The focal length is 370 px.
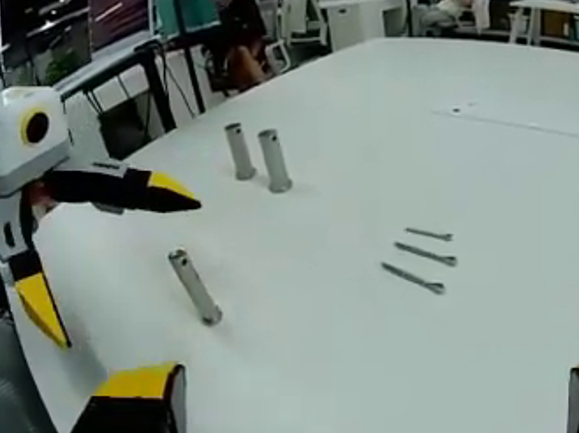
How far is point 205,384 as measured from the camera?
0.223 metres

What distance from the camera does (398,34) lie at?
11.387ft

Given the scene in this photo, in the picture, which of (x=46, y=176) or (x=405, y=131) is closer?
(x=46, y=176)

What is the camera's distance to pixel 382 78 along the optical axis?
2.225 ft

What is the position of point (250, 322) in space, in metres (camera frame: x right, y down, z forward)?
(-0.029, 0.075, 0.258)

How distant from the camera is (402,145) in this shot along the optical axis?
1.398 ft

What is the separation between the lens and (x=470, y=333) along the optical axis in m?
0.202

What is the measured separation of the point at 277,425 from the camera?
189mm

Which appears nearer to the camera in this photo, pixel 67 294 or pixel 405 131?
pixel 67 294

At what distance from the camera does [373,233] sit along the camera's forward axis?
306 mm

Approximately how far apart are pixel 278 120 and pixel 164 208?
344 mm

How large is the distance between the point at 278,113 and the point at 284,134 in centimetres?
10.0

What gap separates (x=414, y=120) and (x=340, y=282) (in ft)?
1.004

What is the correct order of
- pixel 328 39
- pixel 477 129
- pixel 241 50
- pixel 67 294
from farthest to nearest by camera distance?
pixel 328 39 > pixel 241 50 > pixel 477 129 > pixel 67 294

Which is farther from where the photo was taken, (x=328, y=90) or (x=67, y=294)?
(x=328, y=90)

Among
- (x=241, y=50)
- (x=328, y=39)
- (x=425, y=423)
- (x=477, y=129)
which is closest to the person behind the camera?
(x=425, y=423)

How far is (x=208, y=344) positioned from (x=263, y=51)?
2263mm

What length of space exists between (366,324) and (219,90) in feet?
7.581

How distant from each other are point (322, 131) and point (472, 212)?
10.61 inches

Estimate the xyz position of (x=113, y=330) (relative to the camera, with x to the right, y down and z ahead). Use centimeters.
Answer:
(-15.3, 9.4, 28.2)

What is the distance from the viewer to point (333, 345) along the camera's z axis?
22.5 centimetres

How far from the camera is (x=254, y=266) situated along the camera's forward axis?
30.7cm

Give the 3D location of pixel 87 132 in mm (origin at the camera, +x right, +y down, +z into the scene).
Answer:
(-1086, -419, 1726)
